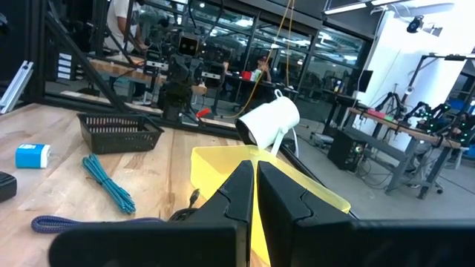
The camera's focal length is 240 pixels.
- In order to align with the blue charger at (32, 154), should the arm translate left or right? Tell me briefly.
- Left, I think.
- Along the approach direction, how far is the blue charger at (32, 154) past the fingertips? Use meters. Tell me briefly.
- 0.245 m or so.
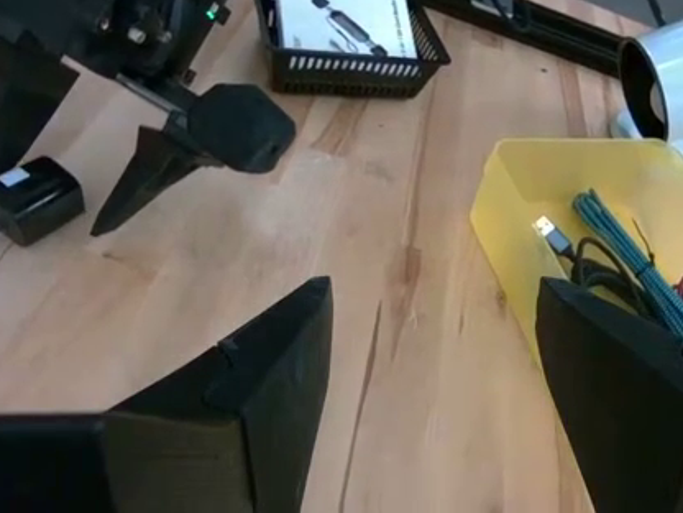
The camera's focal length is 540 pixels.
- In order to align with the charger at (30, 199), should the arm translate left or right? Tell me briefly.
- Left, I think.
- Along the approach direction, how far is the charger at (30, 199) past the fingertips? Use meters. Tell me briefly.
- 0.170 m or so.
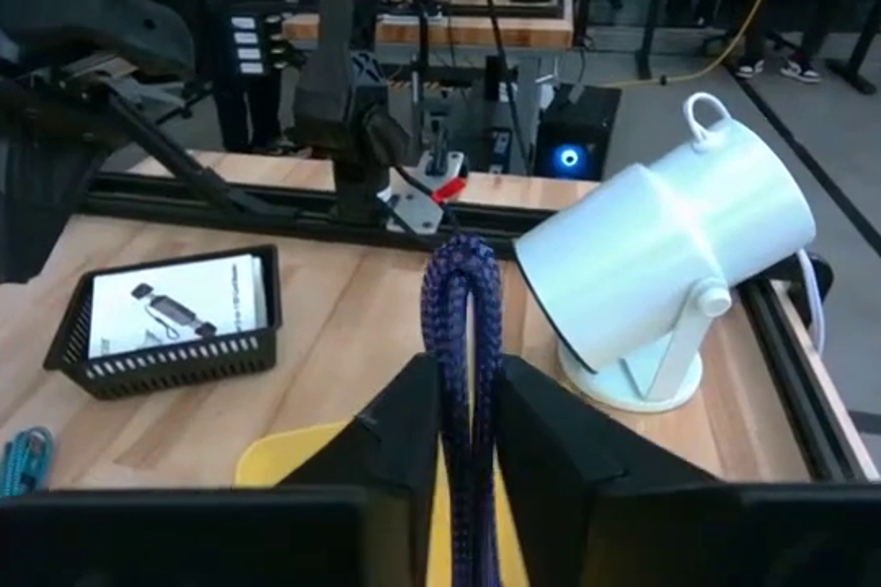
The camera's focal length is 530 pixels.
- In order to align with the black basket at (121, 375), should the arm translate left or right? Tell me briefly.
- Left, I think.
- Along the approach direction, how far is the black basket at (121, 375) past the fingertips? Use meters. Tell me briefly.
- 0.227 m or so.
